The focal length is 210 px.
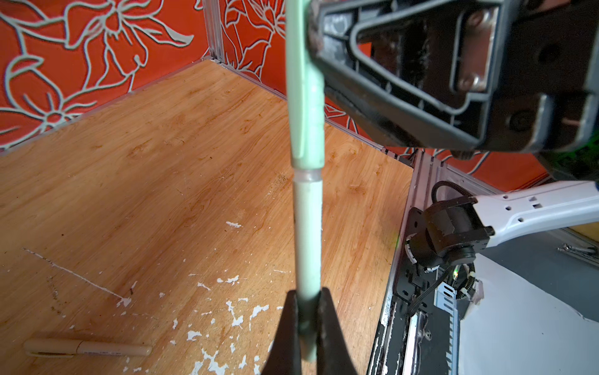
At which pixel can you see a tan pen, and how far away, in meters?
(87,347), 0.260 meters

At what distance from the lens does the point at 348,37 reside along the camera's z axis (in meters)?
0.069

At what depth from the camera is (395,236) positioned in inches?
17.37

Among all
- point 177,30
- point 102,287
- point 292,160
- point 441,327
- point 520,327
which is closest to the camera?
point 292,160

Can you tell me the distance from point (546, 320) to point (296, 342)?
60.4 centimetres

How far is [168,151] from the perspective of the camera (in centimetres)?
45.2

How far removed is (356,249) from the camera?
1.339 ft

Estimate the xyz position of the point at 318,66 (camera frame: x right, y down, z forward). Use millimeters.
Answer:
(5, -34, 68)

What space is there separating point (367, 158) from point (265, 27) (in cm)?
46.2

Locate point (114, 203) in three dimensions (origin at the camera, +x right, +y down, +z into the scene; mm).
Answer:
(-335, 38, 370)

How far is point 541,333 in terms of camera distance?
1.259 feet

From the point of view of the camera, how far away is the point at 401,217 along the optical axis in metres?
0.470

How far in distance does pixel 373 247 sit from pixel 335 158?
0.221m

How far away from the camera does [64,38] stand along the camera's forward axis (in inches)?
16.04

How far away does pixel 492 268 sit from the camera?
44.0cm

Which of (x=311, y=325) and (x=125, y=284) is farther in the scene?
(x=125, y=284)

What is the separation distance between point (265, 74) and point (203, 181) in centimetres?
44.5

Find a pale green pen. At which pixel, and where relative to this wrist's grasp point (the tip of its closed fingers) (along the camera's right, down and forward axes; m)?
(308, 233), offset (0.002, -0.033, -0.018)
